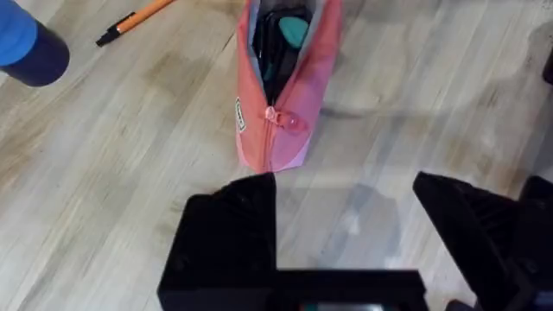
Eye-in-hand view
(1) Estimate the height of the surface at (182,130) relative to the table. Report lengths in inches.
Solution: 0.0
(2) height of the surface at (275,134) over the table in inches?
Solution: 3.3
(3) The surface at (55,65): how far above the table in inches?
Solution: 0.6
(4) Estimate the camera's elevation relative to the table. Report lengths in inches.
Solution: 15.0
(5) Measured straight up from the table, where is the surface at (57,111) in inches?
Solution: 0.0
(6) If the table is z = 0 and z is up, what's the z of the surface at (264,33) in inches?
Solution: 1.2
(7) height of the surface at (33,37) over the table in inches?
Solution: 2.3
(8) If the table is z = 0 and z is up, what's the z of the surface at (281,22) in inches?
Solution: 1.5
